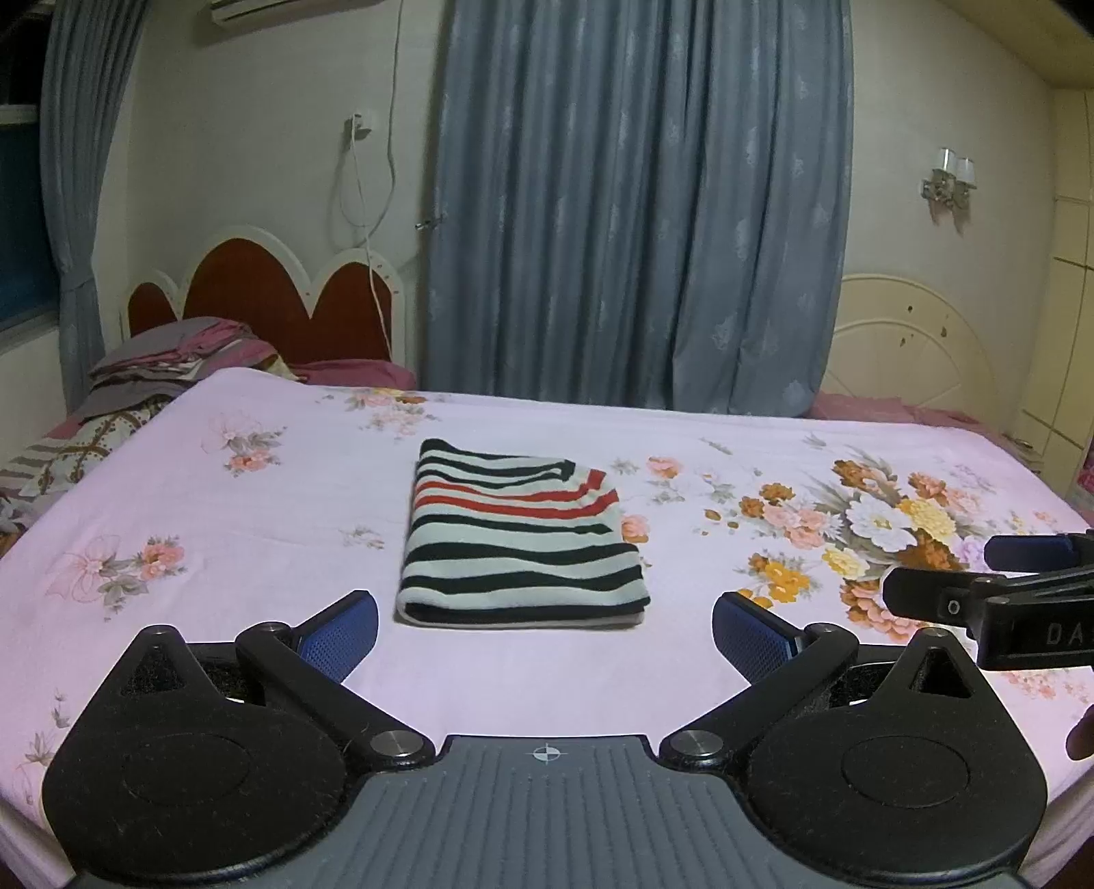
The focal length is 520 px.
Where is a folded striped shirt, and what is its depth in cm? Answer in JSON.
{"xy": [519, 539], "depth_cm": 46.9}
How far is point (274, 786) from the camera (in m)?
0.047
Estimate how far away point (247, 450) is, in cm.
64.0
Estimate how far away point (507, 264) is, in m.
1.782
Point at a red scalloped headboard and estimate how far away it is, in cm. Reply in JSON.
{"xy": [273, 308], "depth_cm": 178.9}
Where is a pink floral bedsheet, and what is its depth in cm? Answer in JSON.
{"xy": [204, 519], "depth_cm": 49.5}
